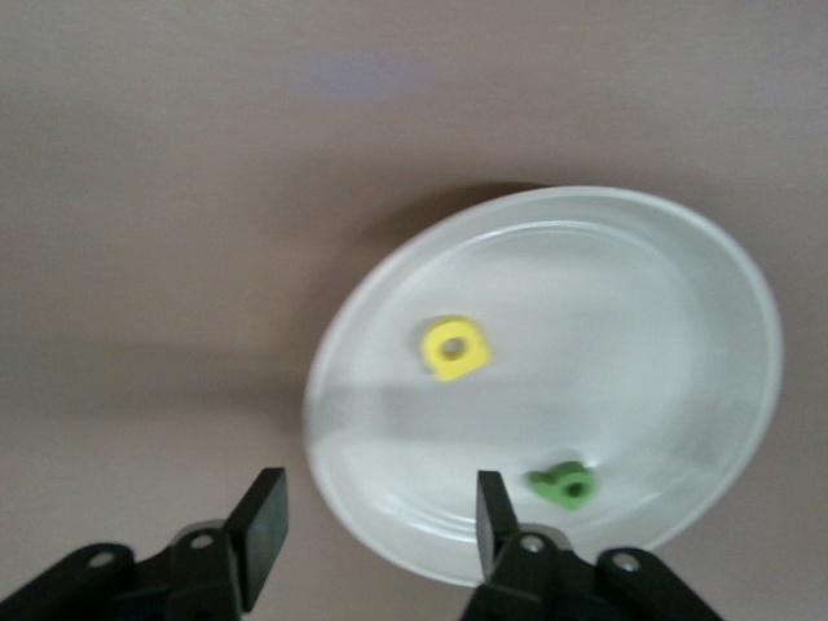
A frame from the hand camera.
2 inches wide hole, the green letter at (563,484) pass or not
Yes.
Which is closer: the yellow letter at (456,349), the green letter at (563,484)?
yellow letter
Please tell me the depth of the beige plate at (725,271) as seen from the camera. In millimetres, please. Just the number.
194
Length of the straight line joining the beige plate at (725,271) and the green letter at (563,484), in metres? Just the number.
0.123
